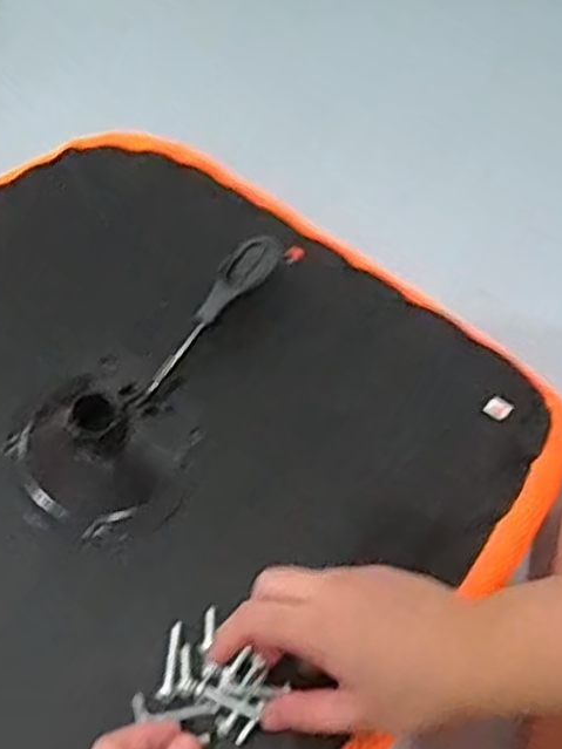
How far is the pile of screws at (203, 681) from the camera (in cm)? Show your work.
Edge pixels: (217, 611), (131, 712)
Real span ≈ 7.0 cm
Apparent span = √((217 − 131)² + (712 − 611)²) = 133 px
Focal length ≈ 810 px
Distance = focal length × real span / apparent span = 810 × 7.0 / 133 = 42.6 cm
